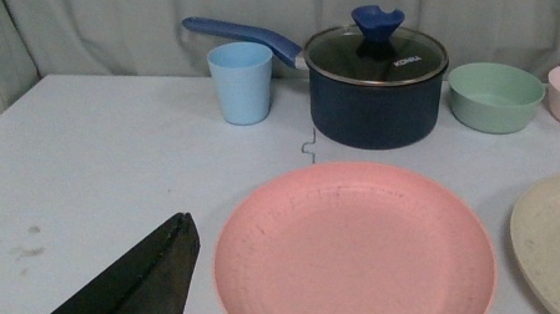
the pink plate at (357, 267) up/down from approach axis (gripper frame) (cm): down: 26
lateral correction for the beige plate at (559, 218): right
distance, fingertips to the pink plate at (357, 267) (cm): 34
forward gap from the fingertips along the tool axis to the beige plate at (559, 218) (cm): 28
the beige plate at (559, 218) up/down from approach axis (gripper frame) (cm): down: 25
